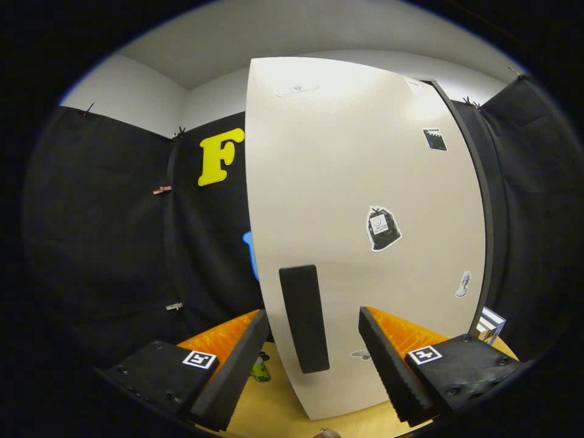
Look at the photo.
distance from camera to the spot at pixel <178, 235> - 85 centimeters
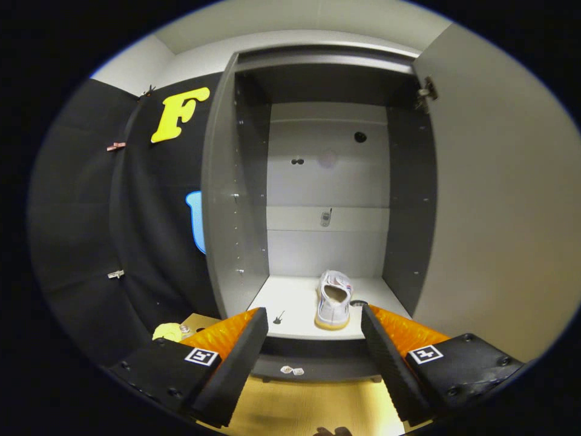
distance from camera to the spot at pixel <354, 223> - 52 centimeters
